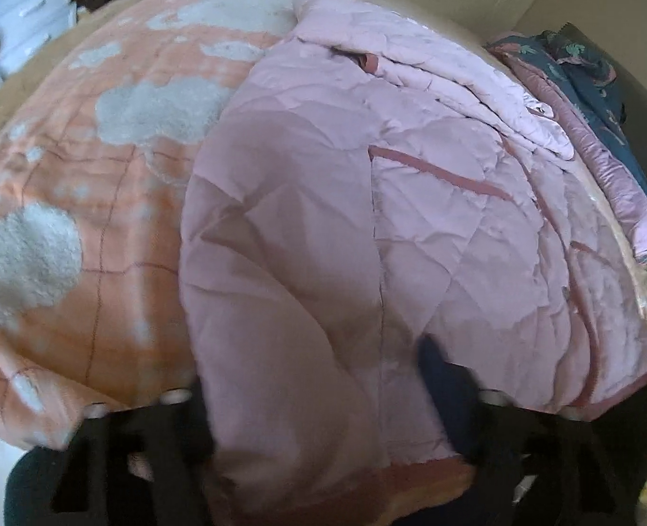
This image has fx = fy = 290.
1. Is there a pink quilted jacket in this image? Return a boolean.
True
